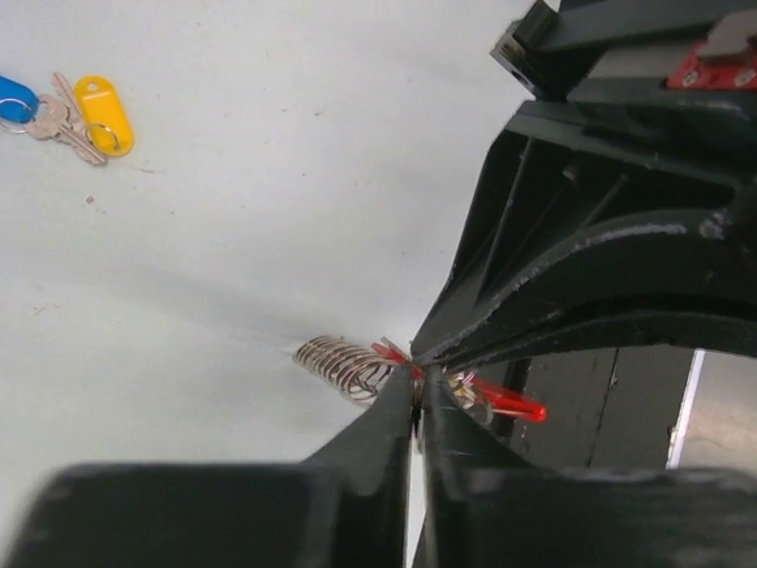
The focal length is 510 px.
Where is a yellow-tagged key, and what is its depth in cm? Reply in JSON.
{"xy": [111, 133], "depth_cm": 29.3}
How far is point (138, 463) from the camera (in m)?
0.30
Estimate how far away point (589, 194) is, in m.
0.11
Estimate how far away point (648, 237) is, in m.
0.08
